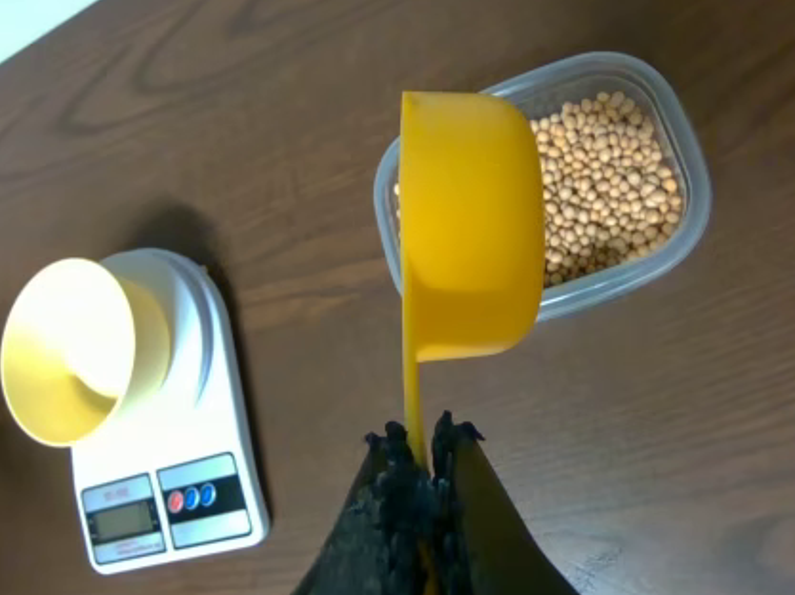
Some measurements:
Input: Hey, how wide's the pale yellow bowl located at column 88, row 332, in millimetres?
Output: Roughly 119 mm.
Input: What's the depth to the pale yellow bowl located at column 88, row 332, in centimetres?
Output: It's 44.0 cm away.
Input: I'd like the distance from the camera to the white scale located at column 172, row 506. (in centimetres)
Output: It's 42.1 cm away.
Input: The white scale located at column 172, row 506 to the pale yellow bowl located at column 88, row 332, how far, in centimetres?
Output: I get 13.6 cm.
